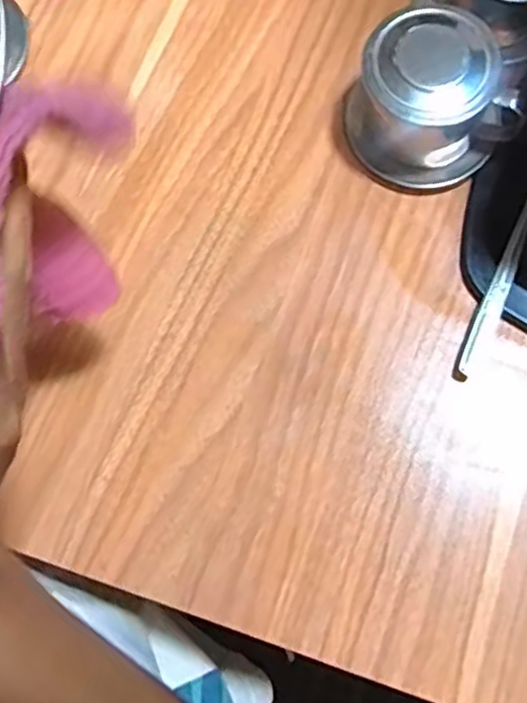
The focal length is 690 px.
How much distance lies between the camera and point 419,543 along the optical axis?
14.07 inches

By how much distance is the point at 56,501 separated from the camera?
1.256ft

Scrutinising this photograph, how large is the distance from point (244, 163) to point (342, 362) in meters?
0.137

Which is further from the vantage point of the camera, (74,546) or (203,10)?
(203,10)

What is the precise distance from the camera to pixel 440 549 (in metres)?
0.355

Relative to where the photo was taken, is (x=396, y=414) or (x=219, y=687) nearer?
(x=396, y=414)

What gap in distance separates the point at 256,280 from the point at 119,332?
8.3 centimetres

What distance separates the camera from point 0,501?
0.387 metres

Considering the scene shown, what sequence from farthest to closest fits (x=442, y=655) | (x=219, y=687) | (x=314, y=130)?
(x=219, y=687), (x=314, y=130), (x=442, y=655)

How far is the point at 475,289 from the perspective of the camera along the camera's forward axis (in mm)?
384

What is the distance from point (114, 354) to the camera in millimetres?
400

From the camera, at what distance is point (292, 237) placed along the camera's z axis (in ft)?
1.334

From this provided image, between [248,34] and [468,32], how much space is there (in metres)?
0.152

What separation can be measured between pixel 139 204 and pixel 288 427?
0.528ft

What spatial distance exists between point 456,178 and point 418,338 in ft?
0.327

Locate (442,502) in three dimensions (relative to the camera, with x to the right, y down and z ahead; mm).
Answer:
(95, 80, 361)

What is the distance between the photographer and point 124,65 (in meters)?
0.444

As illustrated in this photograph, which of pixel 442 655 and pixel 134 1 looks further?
pixel 134 1

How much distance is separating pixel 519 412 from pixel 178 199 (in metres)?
0.234

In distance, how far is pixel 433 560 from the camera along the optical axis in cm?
35.3

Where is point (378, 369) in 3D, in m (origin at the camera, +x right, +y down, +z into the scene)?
(0.064, 0.010, 0.382)

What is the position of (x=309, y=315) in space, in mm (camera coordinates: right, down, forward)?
(26, -20, 393)

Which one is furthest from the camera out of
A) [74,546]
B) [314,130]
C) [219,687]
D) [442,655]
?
[219,687]
